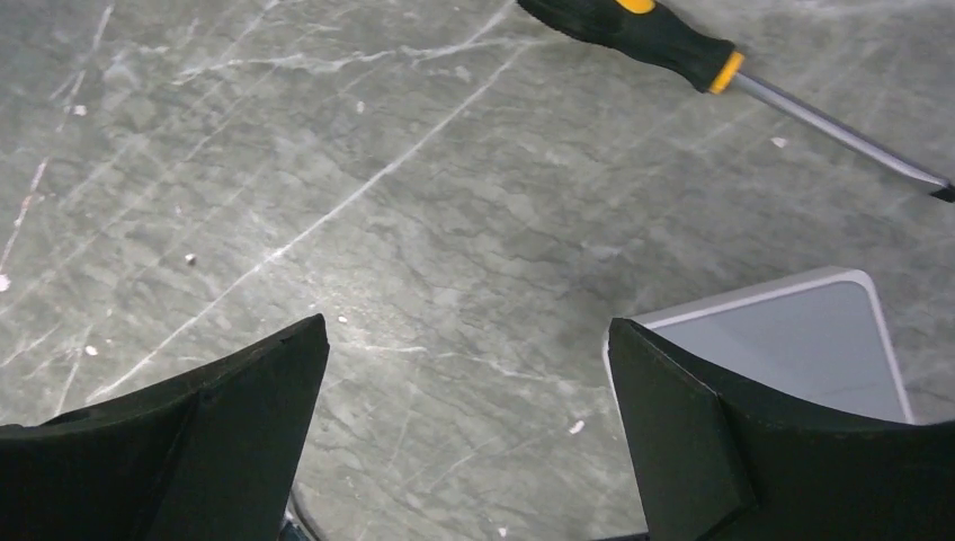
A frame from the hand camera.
depth of the yellow-and-black screwdriver handle at <634, 27>
[cm] 19.0 centimetres.
What's the lateral misalignment of the yellow-and-black screwdriver handle at <634, 27> relative to the jaws in cm? 6.3 centimetres right.
